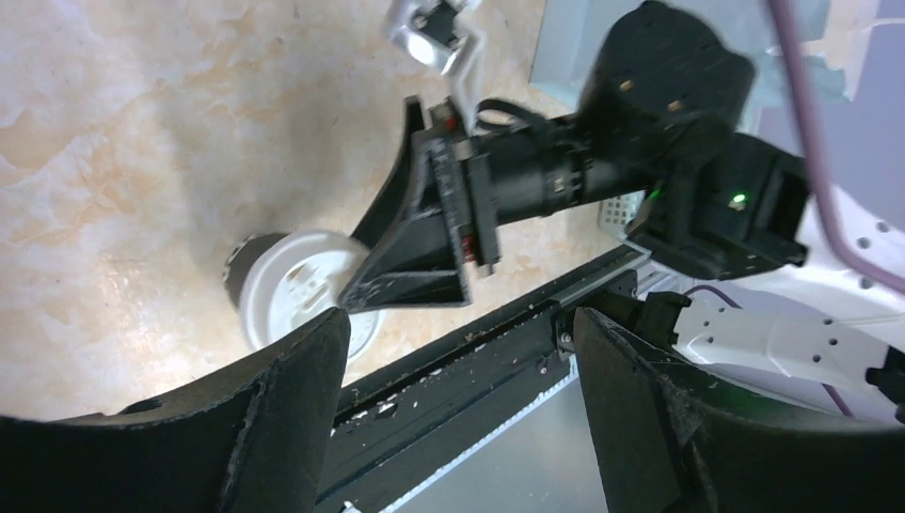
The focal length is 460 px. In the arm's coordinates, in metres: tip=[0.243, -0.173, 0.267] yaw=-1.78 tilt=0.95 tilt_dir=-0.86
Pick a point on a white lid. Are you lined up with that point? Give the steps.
White lid: at (300, 275)
Going straight down, the gripper lands at: (299, 259)
Gap right in the picture ≈ 0.000 m
Gap up in the picture ≈ -0.008 m
Picture right, in the arm's axes = (cos(yaw), sin(yaw)) = (cos(-1.78), sin(-1.78)) = (-0.208, -0.978)
Picture up, in the arm's axes = (-sin(yaw), cos(yaw)) = (0.978, -0.208)
Move = gap right × picture right + gap up × picture up = 0.000 × (-0.208, -0.978) + (-0.008) × (0.978, -0.208) = (-0.008, 0.002) m
Goal = tip + move = (0.243, -0.173) + (-0.008, 0.002) = (0.235, -0.171) m
Length of the move = √((-0.008)² + 0.002²) = 0.008 m
Lined up (within 0.02 m)? 0.008 < 0.02, so yes
